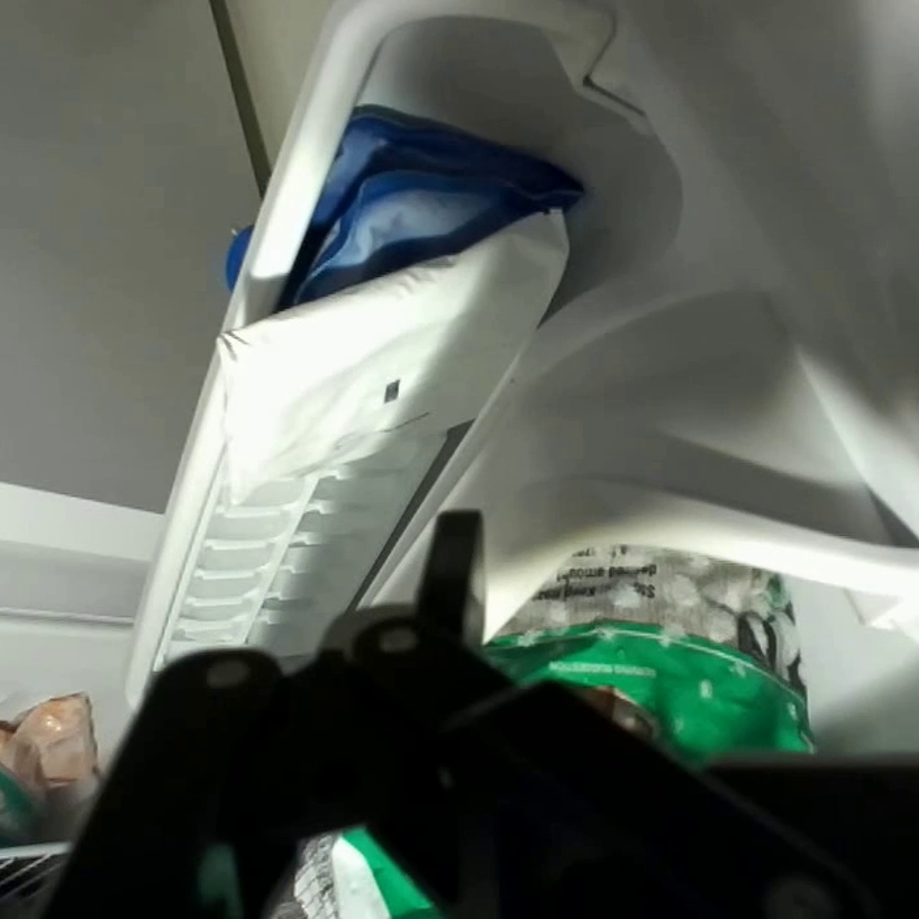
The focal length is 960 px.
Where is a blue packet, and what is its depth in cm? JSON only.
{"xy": [432, 192], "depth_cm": 35.6}
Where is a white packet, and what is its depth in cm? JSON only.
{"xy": [404, 337], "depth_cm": 35.2}
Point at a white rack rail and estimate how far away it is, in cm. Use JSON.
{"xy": [692, 527], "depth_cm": 18.3}
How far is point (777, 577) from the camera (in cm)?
29.5
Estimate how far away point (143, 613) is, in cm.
57.1
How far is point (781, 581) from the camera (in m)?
0.296
